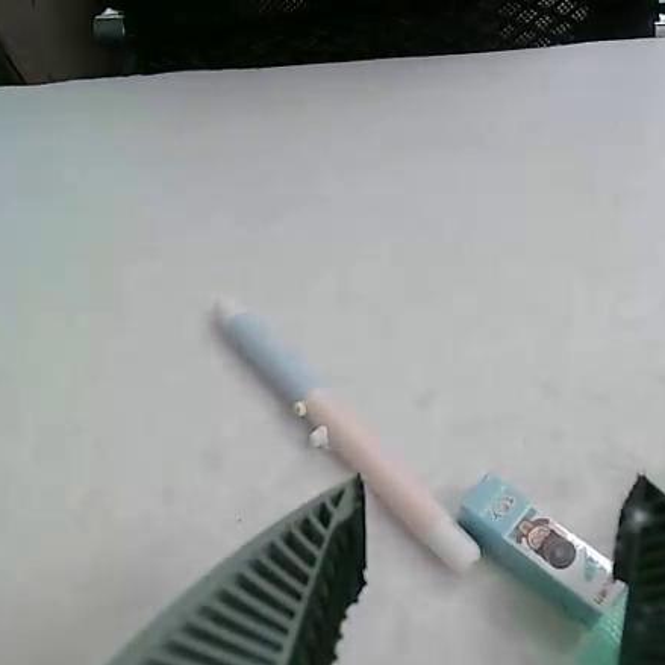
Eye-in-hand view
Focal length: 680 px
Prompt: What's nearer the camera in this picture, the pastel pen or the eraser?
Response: the eraser

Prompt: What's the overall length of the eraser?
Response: 4.8 cm

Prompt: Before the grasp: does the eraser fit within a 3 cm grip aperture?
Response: yes

